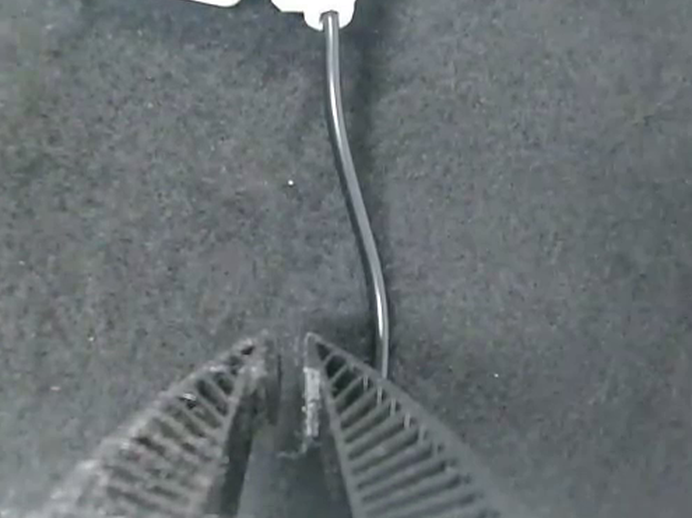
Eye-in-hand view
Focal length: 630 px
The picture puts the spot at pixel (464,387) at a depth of 15.0 cm.
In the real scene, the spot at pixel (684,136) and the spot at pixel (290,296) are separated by 10.5 cm, point to point.
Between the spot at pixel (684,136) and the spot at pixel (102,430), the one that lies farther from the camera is the spot at pixel (684,136).
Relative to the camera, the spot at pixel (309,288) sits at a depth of 14.8 cm.
